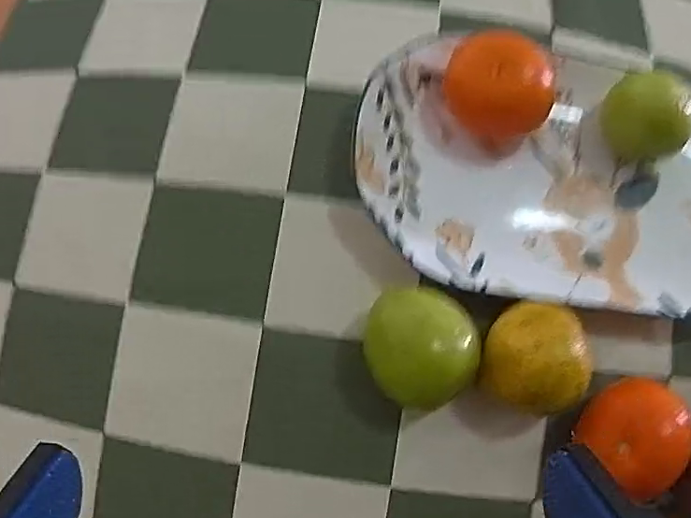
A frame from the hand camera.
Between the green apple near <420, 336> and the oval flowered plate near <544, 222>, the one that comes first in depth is the green apple.
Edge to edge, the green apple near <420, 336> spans 5.4 centimetres.
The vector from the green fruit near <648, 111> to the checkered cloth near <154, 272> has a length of 28.7 centimetres.
